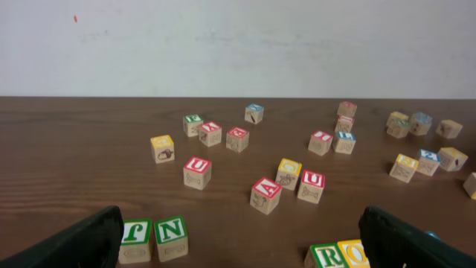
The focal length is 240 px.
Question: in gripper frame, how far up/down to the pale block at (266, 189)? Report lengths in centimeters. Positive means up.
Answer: -12.6

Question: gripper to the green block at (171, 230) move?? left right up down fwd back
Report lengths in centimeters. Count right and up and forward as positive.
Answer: -6.9, -12.3, 10.5

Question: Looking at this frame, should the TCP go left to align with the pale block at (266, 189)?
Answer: No

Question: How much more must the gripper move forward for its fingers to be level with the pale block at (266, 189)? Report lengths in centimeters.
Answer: 17.4

